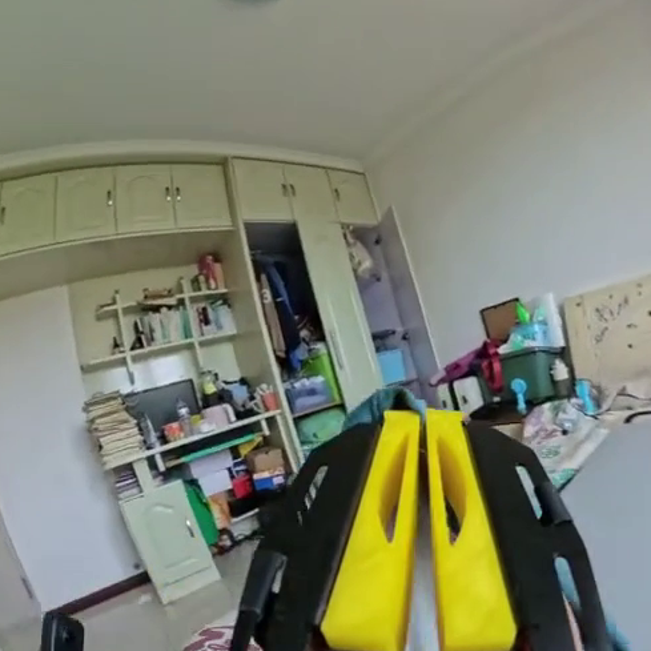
Does the wardrobe at pixel <318, 304> sit beyond the 8 metres mark from the camera? True or false? It may not be in the frame, in which case answer "None". False
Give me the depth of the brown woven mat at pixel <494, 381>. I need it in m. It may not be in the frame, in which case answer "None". None
